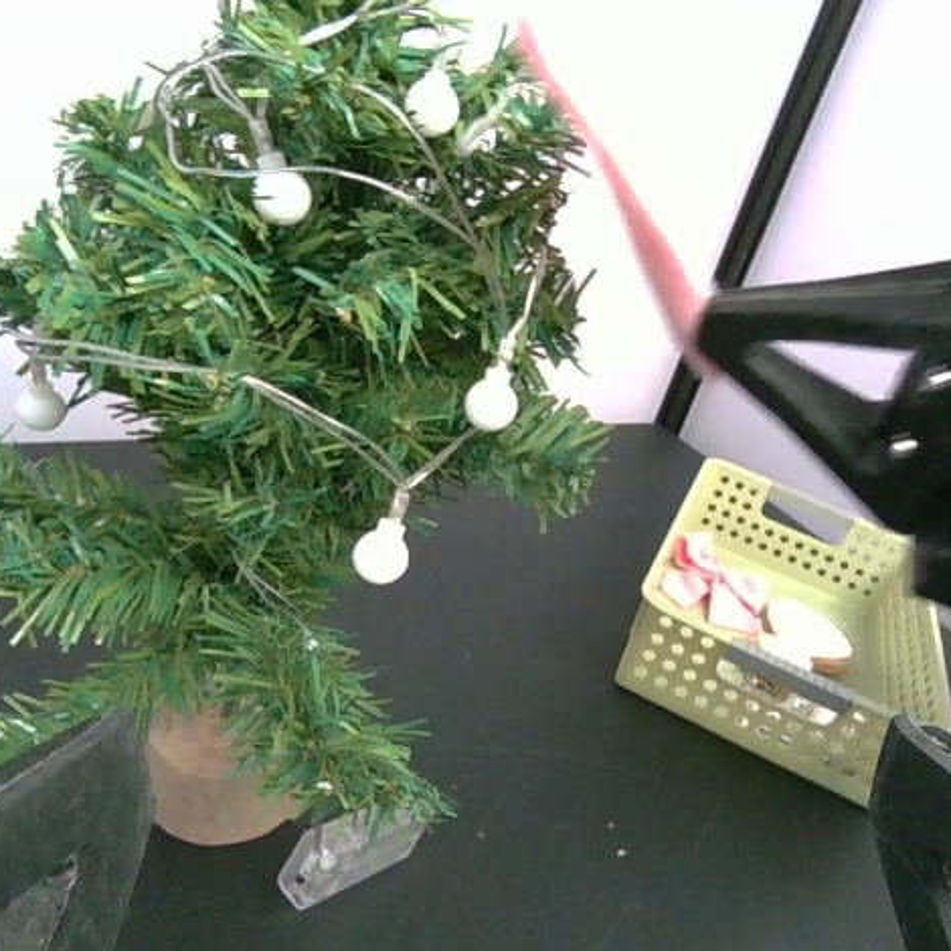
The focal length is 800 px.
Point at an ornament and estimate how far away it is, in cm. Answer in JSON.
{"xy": [381, 555], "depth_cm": 22.1}
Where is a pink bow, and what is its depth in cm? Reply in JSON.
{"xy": [697, 577], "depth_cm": 69.7}
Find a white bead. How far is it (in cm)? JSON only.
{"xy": [41, 409], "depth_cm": 26.4}
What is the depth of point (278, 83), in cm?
18.6
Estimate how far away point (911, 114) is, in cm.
82.2
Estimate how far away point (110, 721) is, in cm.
8.8
